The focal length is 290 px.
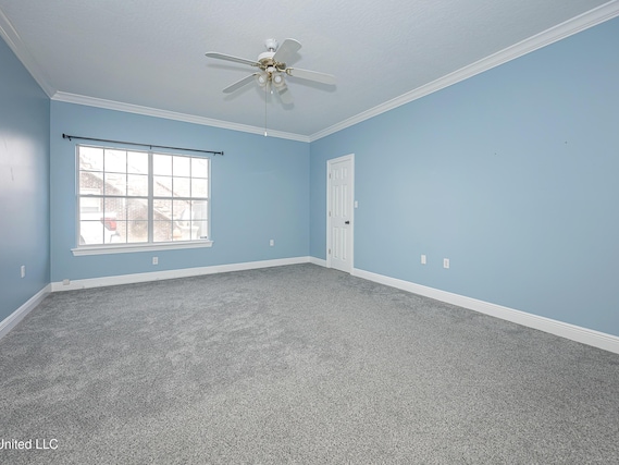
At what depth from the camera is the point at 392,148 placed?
4222 millimetres

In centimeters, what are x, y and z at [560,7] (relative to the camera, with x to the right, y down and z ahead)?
(194, -173, 223)

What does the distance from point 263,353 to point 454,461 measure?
1394 millimetres

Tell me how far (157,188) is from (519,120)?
4.85 meters

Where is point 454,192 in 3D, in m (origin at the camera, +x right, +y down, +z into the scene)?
(1.71, -0.47, 3.42)

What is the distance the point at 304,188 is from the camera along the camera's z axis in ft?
19.9

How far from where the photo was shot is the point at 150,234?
4.62 meters

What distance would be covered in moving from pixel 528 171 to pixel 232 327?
124 inches

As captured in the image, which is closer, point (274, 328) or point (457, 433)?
point (457, 433)

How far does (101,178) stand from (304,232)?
3527mm

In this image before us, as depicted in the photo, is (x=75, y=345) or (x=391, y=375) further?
(x=75, y=345)

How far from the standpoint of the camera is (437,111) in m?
3.57

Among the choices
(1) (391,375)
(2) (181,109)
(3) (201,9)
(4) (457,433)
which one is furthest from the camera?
(2) (181,109)

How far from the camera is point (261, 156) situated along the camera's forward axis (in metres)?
5.53

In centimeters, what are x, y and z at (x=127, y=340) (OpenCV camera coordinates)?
(-153, 91, 249)

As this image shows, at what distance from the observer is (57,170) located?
156 inches

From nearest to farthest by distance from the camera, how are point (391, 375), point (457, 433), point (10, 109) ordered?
point (457, 433) → point (391, 375) → point (10, 109)

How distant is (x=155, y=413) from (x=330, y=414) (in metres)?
0.94

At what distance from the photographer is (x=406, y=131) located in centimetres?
399

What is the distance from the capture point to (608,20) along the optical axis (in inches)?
88.3

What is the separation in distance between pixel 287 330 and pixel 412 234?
7.27ft

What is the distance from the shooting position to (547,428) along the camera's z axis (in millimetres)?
1449

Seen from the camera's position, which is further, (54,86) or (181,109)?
(181,109)
